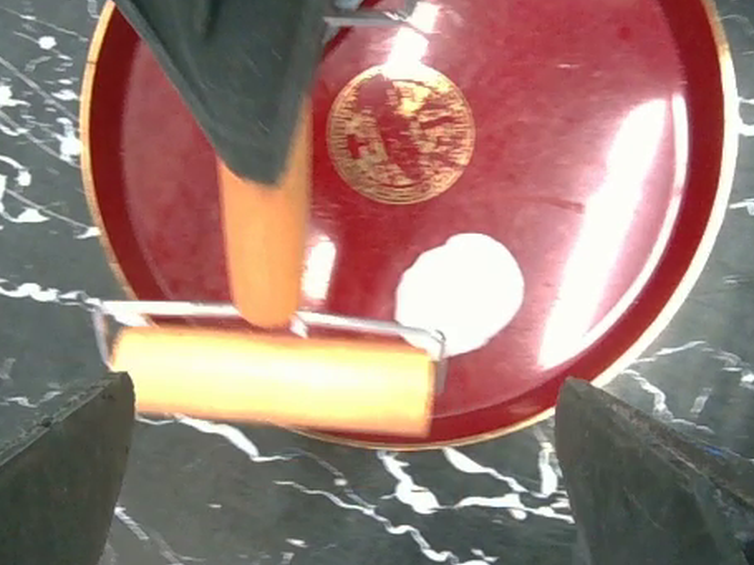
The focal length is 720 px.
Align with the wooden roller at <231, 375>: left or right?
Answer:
left
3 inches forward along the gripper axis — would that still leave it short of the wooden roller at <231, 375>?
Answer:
no
